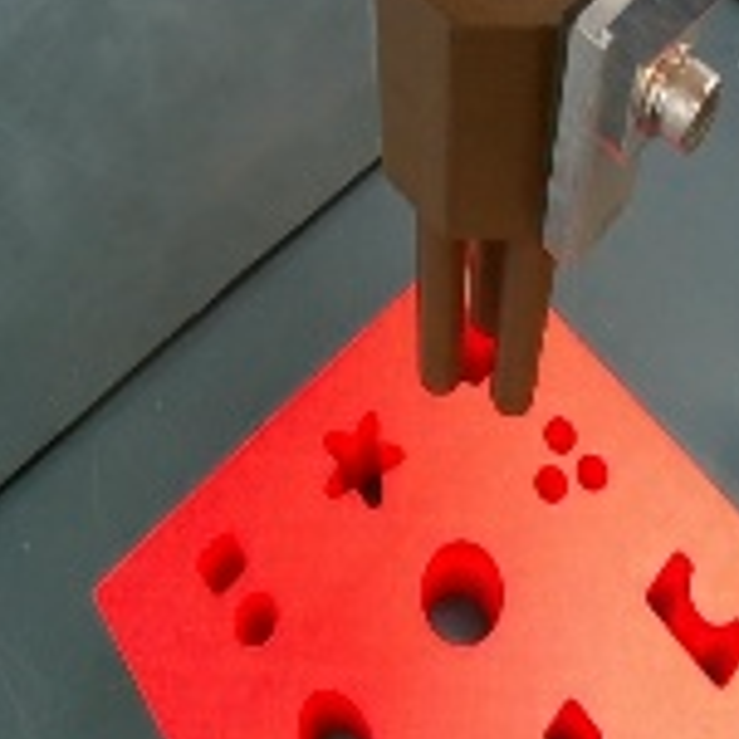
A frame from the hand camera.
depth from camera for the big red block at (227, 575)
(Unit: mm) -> It's about 364mm away.
